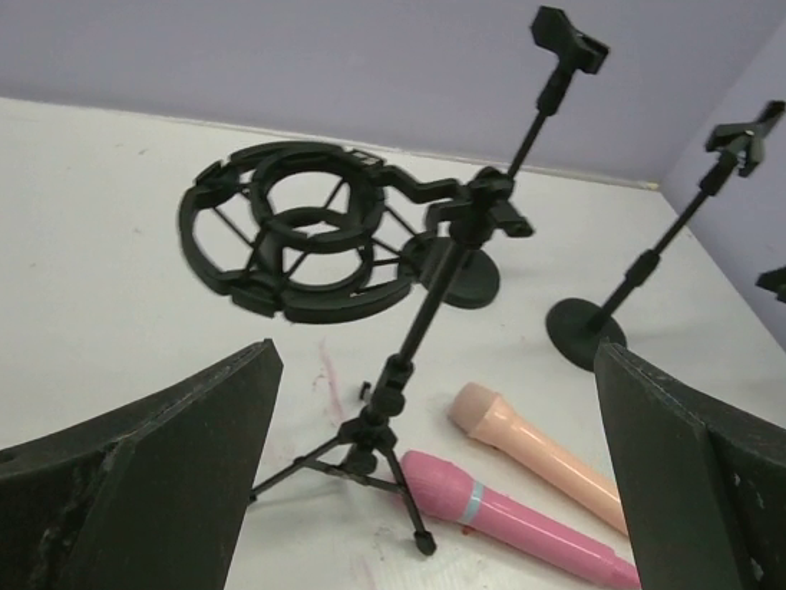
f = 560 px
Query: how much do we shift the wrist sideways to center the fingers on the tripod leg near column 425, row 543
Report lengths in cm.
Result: left 2
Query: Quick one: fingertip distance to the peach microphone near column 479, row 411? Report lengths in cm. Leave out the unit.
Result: 38
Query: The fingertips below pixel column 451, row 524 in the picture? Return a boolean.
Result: false
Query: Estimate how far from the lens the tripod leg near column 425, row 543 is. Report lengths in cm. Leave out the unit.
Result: 44
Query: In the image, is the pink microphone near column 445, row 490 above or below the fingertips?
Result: below
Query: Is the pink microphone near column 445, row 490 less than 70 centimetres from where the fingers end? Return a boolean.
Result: true
